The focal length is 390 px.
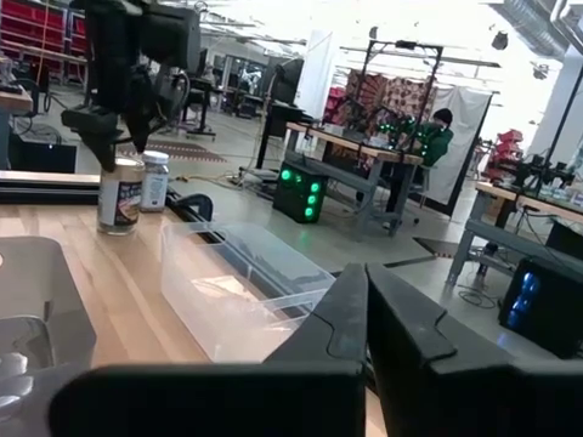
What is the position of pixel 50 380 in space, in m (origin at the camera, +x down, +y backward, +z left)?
(0.098, -0.247, 0.145)

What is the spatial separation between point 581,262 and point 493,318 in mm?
661

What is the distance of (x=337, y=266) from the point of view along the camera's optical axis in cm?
291.8

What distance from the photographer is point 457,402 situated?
49 millimetres

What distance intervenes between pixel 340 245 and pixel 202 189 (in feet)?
5.068

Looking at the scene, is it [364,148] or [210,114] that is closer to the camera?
[364,148]

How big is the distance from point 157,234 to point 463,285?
2.950 meters

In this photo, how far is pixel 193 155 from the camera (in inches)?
206.27

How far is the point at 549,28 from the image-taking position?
4.206 meters

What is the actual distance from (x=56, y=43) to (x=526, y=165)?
17.282ft

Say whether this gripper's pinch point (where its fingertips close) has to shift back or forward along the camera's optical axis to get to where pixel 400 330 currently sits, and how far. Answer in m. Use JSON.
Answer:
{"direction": "back", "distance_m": 0.038}

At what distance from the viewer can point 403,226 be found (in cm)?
442.9

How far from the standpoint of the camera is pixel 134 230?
0.671 m

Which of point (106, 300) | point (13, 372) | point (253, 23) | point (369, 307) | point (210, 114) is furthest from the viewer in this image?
point (210, 114)

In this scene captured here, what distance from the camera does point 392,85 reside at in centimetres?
375.0

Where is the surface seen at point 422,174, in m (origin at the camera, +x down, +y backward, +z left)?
(-0.497, -4.322, -1.466)

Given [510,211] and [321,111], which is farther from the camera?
[321,111]

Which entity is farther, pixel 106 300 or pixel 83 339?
pixel 106 300

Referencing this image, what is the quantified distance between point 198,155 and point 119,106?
16.090 feet

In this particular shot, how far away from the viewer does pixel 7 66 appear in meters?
1.909

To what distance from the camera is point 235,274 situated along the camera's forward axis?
59.1 cm

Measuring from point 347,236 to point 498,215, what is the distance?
132.4 cm

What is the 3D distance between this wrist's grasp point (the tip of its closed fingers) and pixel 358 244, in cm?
342.9

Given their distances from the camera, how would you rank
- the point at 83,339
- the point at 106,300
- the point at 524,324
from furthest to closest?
the point at 524,324, the point at 106,300, the point at 83,339

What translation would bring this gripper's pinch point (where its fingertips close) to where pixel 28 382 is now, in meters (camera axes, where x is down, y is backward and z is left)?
(0.078, -0.134, 0.173)

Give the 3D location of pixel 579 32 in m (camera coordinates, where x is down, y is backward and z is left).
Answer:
(-2.040, -4.048, -3.153)

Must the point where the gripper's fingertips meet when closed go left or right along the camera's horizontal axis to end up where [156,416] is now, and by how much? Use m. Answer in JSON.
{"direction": "left", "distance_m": 0.031}
